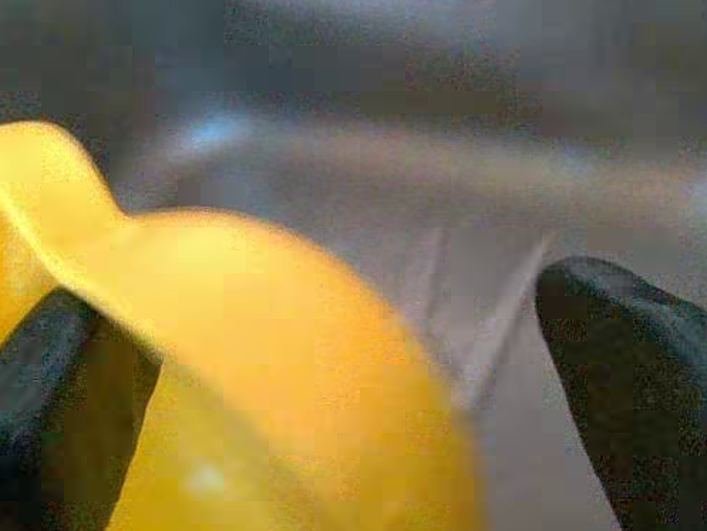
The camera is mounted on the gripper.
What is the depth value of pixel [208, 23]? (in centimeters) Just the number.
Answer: 27.0
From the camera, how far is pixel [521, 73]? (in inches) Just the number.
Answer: 9.2
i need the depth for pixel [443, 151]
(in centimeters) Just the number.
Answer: 28.6
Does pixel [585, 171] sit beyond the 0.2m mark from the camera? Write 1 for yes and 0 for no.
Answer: 1
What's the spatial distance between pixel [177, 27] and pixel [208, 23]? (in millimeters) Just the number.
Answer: 18
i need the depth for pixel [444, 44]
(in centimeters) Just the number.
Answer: 23.5
